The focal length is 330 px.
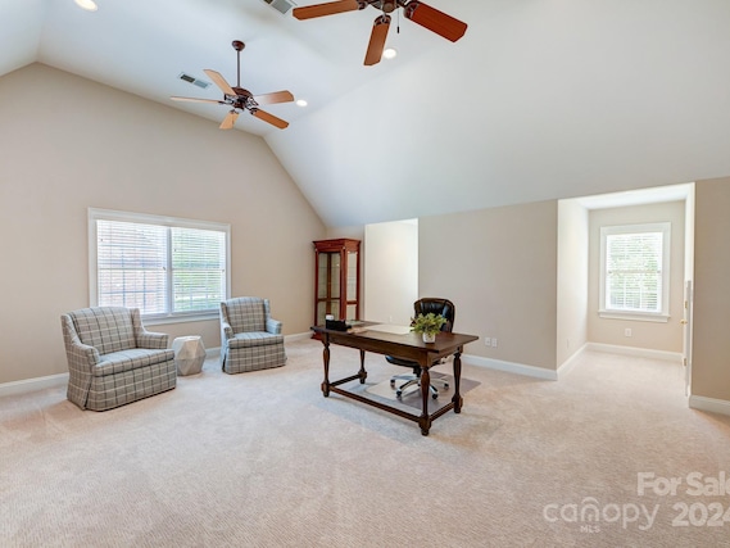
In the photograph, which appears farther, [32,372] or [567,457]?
[32,372]

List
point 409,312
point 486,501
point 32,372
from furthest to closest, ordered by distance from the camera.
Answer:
point 409,312 → point 32,372 → point 486,501

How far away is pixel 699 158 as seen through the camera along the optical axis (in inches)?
127

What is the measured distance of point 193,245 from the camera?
502 centimetres

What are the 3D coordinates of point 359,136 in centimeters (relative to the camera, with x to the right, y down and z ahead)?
(-8, -197, 471)

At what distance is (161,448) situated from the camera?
2.53 meters

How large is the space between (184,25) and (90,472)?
377 cm

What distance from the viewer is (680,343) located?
5.07 meters

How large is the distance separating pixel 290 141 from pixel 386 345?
4077 millimetres

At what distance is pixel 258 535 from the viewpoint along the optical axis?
1.72 meters

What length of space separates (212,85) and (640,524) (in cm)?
559

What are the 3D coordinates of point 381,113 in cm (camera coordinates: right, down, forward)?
(21, -206, 423)

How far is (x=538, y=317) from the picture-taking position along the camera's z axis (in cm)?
434

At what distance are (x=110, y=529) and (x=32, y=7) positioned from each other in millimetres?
4074

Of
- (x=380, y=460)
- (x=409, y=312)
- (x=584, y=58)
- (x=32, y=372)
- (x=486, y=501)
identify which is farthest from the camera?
(x=409, y=312)

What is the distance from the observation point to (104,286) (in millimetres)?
4182

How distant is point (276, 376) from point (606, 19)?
4.80 metres

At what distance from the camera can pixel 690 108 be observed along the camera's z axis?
9.57 ft

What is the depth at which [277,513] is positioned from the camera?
73.7 inches

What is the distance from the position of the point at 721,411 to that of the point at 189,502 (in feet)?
15.5

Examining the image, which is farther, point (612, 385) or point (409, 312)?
point (409, 312)

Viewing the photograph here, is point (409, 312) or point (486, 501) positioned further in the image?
point (409, 312)

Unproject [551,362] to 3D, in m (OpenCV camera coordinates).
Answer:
(2.37, 1.13, 4.24)
